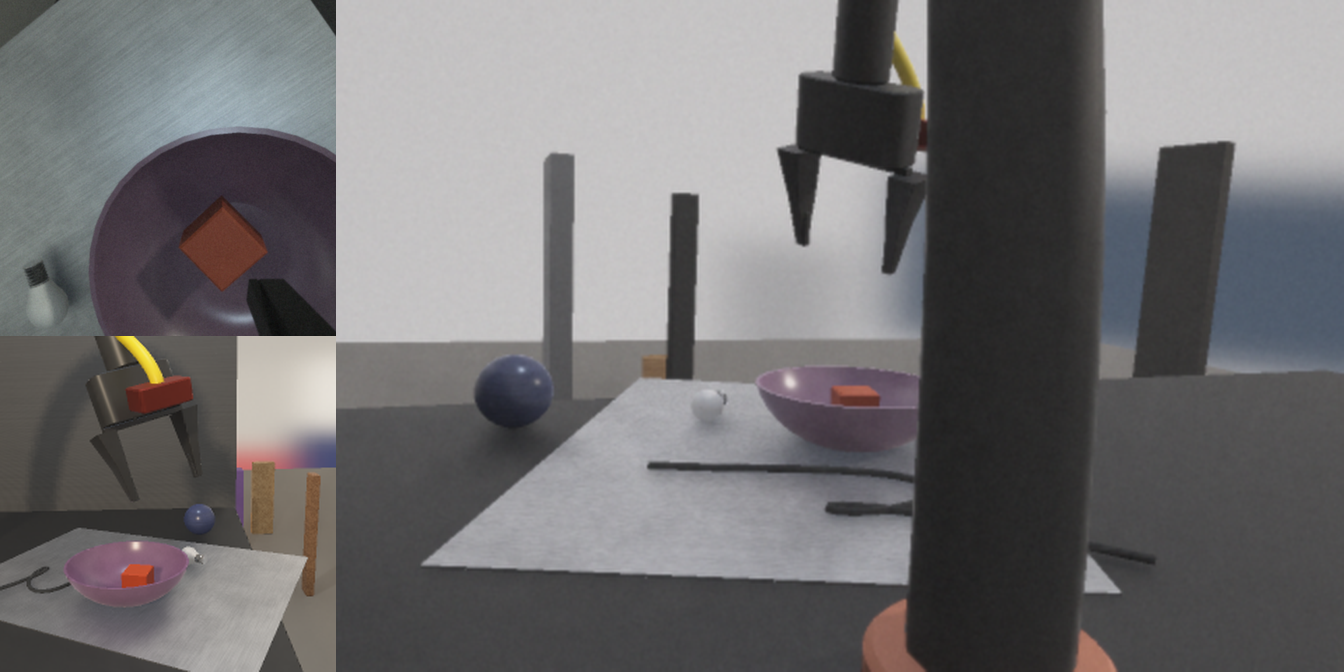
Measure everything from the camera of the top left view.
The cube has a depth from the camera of 20.1 centimetres.
